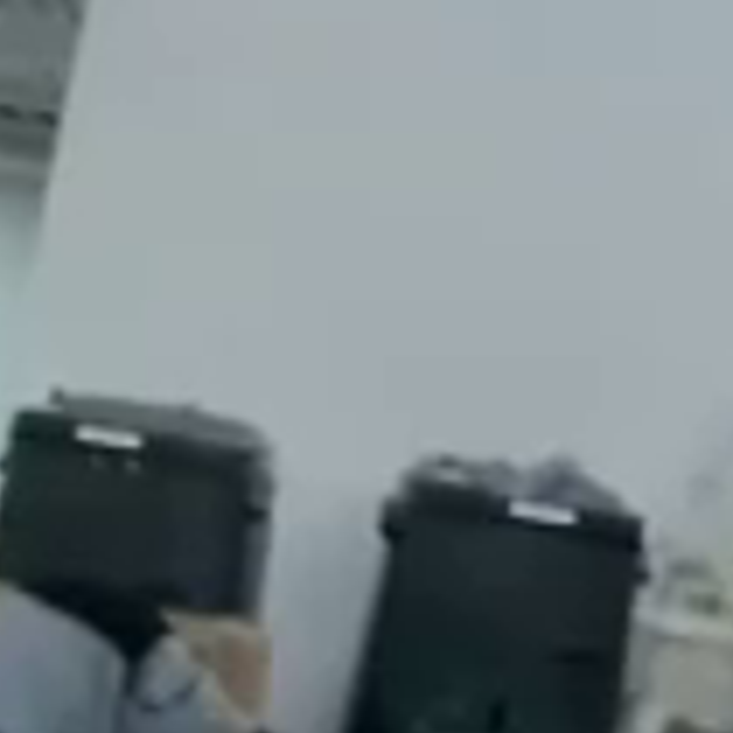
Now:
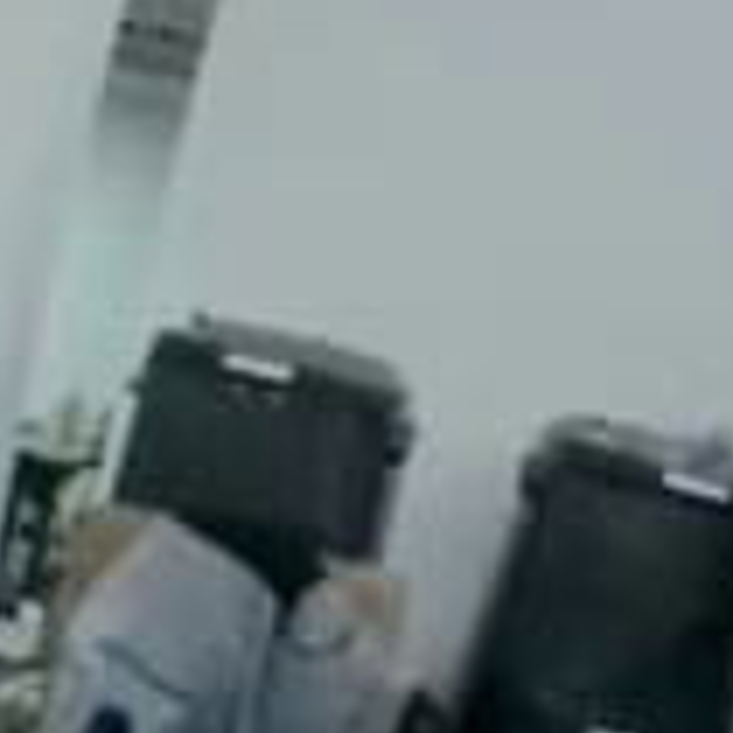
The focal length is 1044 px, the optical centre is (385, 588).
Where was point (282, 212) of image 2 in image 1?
[143, 286]
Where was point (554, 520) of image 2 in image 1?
[415, 559]
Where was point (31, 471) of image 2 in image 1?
out of view
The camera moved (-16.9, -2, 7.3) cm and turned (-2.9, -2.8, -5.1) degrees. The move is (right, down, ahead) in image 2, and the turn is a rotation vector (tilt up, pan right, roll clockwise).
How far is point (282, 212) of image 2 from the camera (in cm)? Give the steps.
In image 1: (143, 286)
Lens distortion: too large to triangulate
Depth ≈ 262.8 cm
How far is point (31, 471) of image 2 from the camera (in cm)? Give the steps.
In image 1: out of view, so can't triangulate
Depth ≈ 321.1 cm
